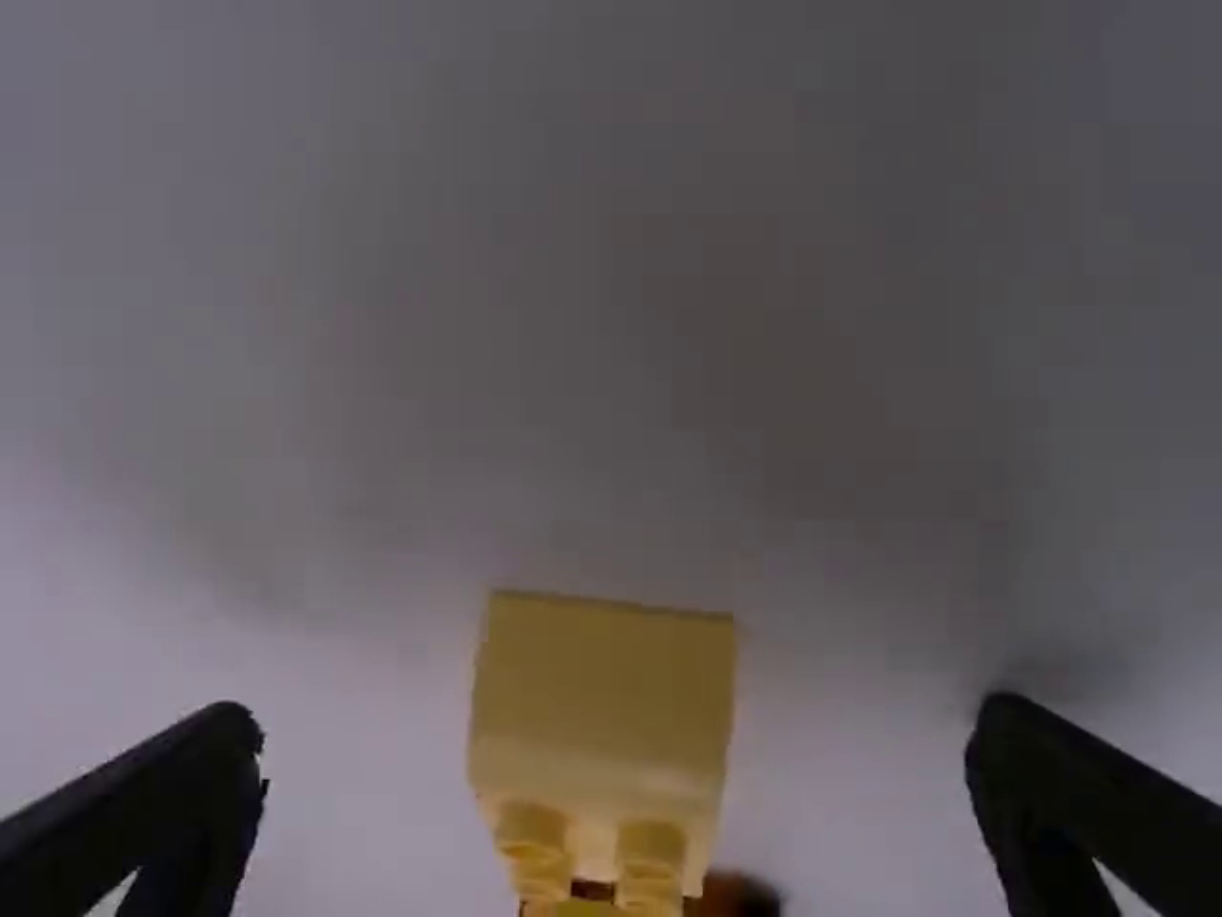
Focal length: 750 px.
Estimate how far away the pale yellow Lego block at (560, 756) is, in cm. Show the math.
Real size ≈ 3.1 cm
Edge pixels: (469, 749), (726, 770)
Size in the image = √((726 − 469)² + (770 − 749)²) = 258 px
Distance from the camera = focal length × real size ÷ size in the image = 750 × 3.1 ÷ 258 = 9.0 cm
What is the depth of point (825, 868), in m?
0.150
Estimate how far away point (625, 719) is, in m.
0.091
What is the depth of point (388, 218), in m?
0.062
